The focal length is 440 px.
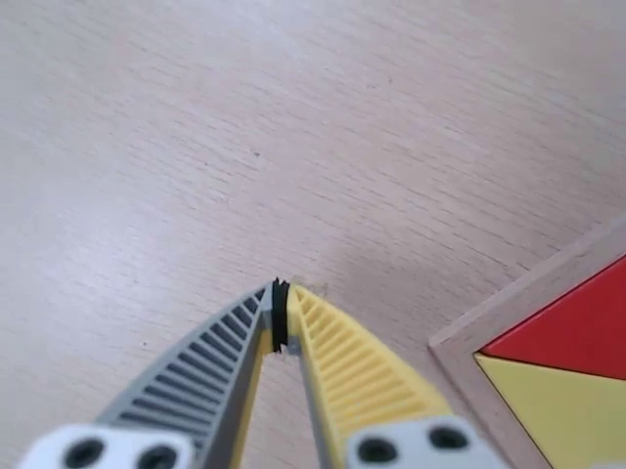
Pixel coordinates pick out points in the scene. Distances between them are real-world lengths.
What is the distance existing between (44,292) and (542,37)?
19.3 cm

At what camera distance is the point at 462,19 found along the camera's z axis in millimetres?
151

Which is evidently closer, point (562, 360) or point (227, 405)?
point (227, 405)

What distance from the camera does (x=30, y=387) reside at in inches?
6.34

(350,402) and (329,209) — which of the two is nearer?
(350,402)

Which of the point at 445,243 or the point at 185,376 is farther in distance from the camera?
the point at 445,243

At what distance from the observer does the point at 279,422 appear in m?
0.159

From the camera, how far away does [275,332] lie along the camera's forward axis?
0.394ft

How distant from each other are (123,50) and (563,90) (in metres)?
0.150

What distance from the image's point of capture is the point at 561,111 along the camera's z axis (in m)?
0.151

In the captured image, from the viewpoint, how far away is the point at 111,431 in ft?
0.240

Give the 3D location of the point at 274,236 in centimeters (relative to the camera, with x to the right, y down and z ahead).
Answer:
(-1.0, 0.3, 15.5)

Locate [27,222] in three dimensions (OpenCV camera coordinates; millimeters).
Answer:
(-97, -2, 157)

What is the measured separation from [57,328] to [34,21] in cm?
10.8

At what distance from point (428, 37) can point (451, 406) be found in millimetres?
128

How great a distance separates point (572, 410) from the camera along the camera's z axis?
0.151m

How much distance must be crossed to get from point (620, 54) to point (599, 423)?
0.414ft

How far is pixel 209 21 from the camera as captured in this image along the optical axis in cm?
15.2

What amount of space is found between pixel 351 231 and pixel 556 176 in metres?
0.072

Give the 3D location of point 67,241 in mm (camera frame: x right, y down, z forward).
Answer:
(-83, 5, 157)

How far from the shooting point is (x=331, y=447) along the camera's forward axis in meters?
0.078
